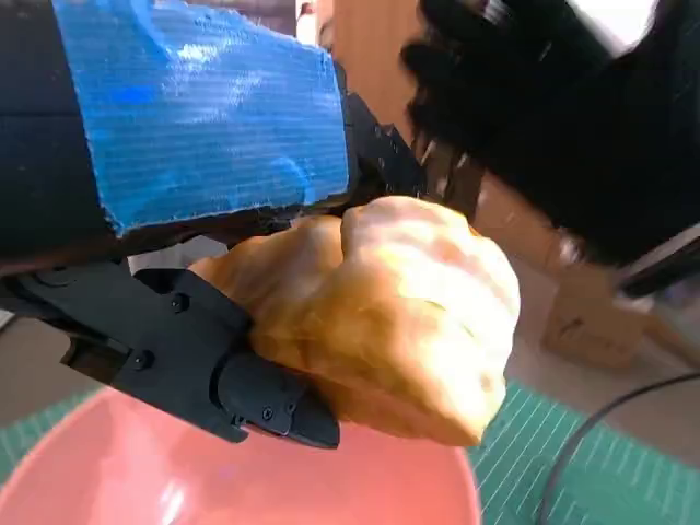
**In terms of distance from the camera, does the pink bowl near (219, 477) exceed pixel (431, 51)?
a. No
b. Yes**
b

